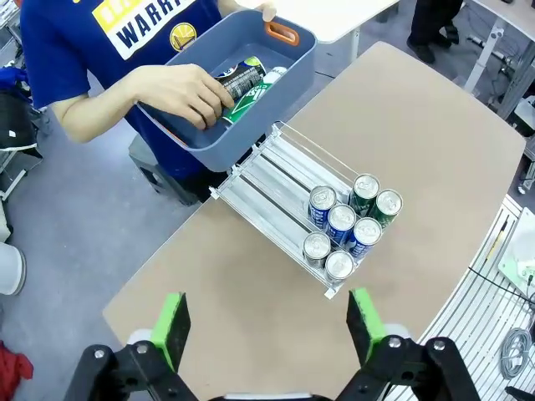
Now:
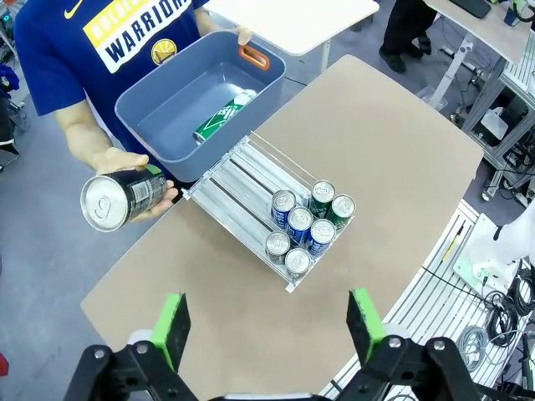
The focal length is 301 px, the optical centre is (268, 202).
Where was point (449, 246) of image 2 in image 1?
[493, 243]
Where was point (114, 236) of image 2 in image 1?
[143, 238]
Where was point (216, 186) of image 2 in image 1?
[246, 184]
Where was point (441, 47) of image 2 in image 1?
[469, 36]
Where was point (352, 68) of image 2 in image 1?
[386, 55]
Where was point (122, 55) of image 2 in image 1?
[135, 40]
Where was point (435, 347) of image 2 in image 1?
on the gripper
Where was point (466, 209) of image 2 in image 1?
[509, 203]
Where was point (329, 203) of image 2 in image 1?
[373, 199]
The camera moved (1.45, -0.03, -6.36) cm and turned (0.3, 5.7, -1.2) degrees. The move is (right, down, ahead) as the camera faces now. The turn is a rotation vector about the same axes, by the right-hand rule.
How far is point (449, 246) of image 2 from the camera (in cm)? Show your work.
Same point in image 1: (493, 243)
Lens distortion: too large to triangulate
Estimated depth ≈ 84.8 cm
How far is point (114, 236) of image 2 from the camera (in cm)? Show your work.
Same point in image 1: (143, 238)
Lens distortion: too large to triangulate
Estimated depth ≈ 168.7 cm
